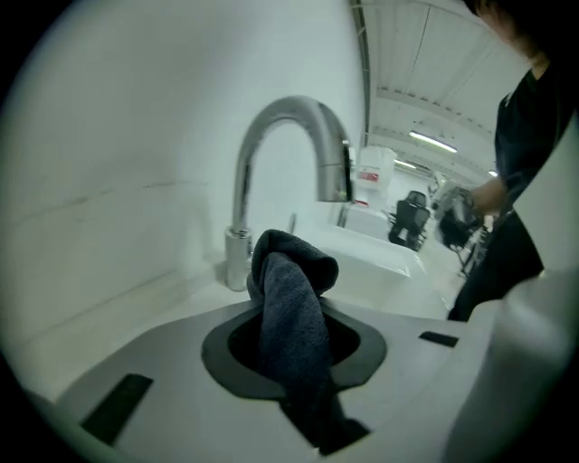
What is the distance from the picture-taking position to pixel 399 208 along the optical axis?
171.8 centimetres

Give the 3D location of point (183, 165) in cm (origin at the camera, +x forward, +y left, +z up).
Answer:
(13.9, 13.6, 8.3)

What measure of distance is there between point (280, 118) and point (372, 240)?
2.003 ft

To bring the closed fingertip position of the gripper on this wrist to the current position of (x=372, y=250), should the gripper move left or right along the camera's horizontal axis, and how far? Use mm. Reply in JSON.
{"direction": "right", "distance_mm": 321}

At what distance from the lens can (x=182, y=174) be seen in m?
0.143

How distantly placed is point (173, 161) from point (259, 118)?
118 mm

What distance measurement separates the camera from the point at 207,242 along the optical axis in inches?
8.50

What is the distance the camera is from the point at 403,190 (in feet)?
11.094

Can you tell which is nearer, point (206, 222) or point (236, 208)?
point (236, 208)

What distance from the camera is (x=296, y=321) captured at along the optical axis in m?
0.068

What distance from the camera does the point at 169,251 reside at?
0.519 ft

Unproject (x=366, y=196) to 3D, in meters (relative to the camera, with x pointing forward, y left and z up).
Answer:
(0.929, -0.570, 0.247)

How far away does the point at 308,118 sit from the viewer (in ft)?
0.233

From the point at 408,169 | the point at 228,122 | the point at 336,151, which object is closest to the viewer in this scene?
the point at 336,151

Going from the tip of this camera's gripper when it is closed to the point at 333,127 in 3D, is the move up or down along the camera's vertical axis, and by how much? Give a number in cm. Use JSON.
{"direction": "up", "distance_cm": 11.2}

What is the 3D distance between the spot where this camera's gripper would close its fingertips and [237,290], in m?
0.167

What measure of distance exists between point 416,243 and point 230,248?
7.975 feet

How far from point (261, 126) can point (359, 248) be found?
0.531 meters

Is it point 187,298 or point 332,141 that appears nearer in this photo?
point 332,141

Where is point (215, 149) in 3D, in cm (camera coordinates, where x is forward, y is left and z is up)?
(17.0, 10.8, 11.7)

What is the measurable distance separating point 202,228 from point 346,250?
17.70 inches

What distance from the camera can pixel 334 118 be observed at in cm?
6.7

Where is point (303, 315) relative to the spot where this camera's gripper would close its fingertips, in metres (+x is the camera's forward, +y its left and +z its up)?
(-0.040, 0.000, 0.005)

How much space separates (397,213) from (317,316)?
7.668ft

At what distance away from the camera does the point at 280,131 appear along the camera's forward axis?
10.67 inches

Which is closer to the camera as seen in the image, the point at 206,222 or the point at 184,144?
the point at 184,144

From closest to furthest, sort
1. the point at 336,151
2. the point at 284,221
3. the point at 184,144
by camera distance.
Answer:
the point at 336,151 → the point at 184,144 → the point at 284,221
